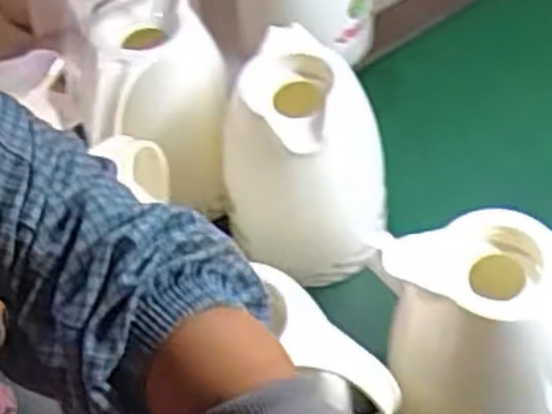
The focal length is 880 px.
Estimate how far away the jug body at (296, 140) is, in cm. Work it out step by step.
Endpoints: (298, 24), (309, 287)
Physical size ≈ 22.8 cm
Apparent size = √((309 − 298)² + (287 − 24)²) = 263 px
Distance = focal length × physical size / apparent size = 880 × 22.8 / 263 = 76.3 cm
